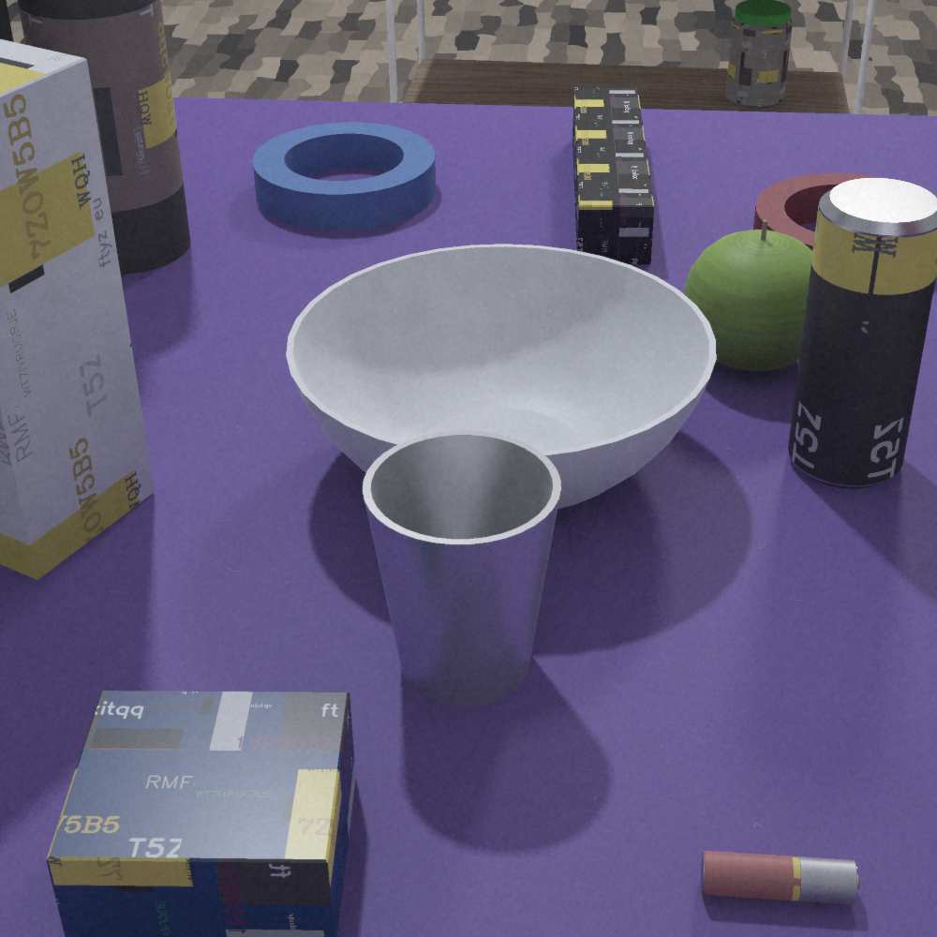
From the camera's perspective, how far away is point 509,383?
0.770m

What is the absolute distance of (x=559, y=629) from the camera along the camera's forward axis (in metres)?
0.627

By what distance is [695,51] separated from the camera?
361.6 cm

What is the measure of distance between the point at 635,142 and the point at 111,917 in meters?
0.616

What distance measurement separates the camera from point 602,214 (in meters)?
0.879

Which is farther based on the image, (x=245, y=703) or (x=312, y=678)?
(x=312, y=678)

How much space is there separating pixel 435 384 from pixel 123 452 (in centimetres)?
16.4

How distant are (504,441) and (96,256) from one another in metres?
0.189

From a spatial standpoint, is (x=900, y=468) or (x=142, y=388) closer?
(x=900, y=468)

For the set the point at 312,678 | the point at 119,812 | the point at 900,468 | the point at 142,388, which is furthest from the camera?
the point at 142,388

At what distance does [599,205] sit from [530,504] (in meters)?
0.336

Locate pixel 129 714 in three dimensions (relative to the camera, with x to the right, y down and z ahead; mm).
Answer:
(-116, 85, 528)

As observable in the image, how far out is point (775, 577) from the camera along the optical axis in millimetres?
653

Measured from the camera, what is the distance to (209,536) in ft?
2.239

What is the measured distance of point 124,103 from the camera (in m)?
0.840

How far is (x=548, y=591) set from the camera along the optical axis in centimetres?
64.7

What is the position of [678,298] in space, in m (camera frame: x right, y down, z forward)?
(0.099, -0.080, 0.725)

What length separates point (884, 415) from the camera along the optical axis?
0.680 m

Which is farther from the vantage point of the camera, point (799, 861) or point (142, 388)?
point (142, 388)

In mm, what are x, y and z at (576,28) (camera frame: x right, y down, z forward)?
(265, -1078, 3760)

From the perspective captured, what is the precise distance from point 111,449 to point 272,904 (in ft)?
0.845

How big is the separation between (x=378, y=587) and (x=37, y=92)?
0.240 meters

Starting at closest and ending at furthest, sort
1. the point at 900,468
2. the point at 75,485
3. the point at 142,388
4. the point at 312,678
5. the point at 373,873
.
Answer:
the point at 373,873, the point at 312,678, the point at 75,485, the point at 900,468, the point at 142,388
